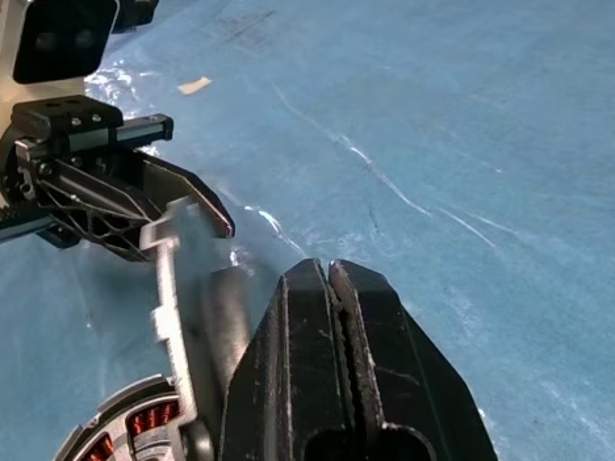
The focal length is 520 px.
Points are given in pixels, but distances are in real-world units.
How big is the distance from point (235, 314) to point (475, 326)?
0.381ft

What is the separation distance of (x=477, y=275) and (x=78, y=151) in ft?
0.56

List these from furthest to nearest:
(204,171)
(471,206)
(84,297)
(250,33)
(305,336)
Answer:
(250,33)
(204,171)
(84,297)
(471,206)
(305,336)

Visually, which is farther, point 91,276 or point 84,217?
point 91,276

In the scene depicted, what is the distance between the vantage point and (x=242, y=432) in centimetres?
6.1

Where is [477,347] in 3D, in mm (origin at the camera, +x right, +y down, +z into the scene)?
(62, 43, 195)

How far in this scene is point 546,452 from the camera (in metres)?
0.16

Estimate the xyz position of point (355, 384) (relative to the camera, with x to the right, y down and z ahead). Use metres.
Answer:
(0.006, 0.020, 0.068)

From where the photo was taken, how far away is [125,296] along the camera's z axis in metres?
0.28

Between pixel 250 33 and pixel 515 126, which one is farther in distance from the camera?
pixel 250 33

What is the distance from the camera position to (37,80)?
20.5 cm

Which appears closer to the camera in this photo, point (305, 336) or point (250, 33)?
point (305, 336)

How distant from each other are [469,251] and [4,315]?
0.27 metres

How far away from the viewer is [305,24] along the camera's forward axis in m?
0.46

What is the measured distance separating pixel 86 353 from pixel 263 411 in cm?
22.8

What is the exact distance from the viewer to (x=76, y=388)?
0.25 meters

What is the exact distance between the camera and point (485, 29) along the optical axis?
0.35m

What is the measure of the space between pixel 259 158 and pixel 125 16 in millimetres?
134

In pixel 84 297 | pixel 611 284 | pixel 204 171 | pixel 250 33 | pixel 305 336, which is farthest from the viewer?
pixel 250 33

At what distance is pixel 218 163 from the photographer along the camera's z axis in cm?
34.7

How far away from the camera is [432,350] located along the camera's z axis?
0.236 ft

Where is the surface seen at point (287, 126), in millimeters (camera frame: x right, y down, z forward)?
(-14, -69, 350)

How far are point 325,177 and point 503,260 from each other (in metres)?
0.11
